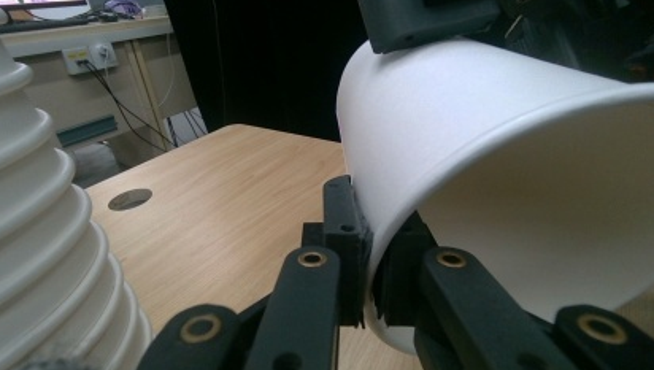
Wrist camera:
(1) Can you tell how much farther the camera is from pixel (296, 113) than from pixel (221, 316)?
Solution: 132.0 cm
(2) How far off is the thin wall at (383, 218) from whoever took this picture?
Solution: 7.9 cm
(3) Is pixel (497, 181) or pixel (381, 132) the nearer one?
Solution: pixel (381, 132)
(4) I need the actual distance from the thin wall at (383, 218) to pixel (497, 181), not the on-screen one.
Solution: 11.4 cm
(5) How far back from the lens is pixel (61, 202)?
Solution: 9.3 cm
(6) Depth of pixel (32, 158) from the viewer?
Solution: 8.6 cm
